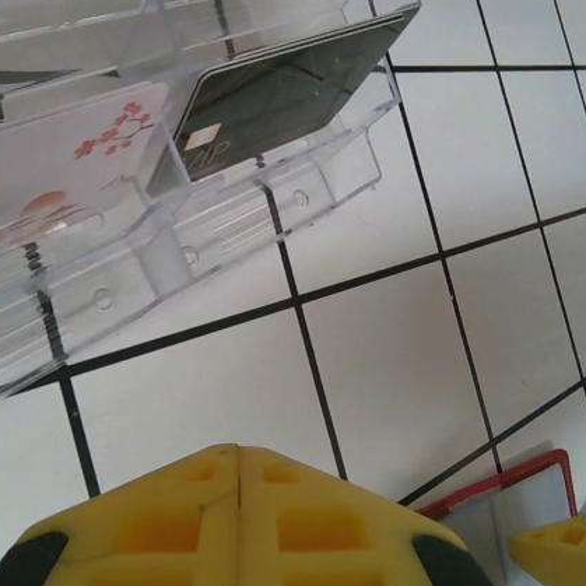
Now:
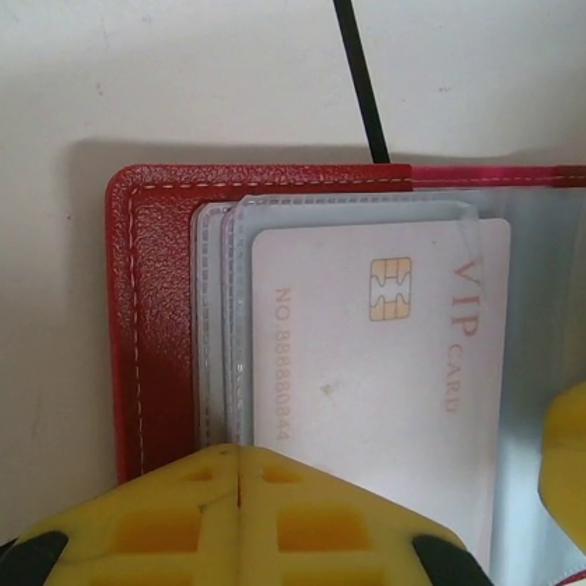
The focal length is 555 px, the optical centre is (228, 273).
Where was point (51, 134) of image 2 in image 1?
[203, 444]
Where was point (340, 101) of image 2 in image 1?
[316, 417]
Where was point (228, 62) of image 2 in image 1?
[270, 405]
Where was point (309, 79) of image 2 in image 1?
[303, 409]
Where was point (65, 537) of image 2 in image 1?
on the gripper
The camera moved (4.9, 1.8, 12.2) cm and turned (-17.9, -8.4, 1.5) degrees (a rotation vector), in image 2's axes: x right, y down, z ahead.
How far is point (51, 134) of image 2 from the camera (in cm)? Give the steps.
Same point in image 1: (203, 444)
Lens distortion: small
Without the rotation = (203, 444) rotated by (17.9, 8.4, -1.5) degrees = (287, 265)
Parallax in x = 287 - 51 = 236 px
Pixels from centre = 287 - 228 = 59 px
Depth = (focal length · move right - pixels from centre · move ahead) / parallax = (555 · 4.9 - 59 · 12.2) / 236 = (2719.5 - 719.8) / 236 = 1999.7 / 236 = 8.5 cm
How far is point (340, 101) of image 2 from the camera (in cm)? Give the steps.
Same point in image 1: (316, 417)
Lens distortion: small
Without the rotation = (316, 417) rotated by (17.9, 8.4, -1.5) degrees = (400, 239)
Parallax in y = 239 - 101 = 138 px
Pixels from centre = 239 - 273 = -34 px
Depth = (focal length · move down - pixels from centre · move ahead) / parallax = (555 · 1.8 - (-34) · 12.2) / 138 = (999 - (-414.8)) / 138 = 1413.8 / 138 = 10.2 cm
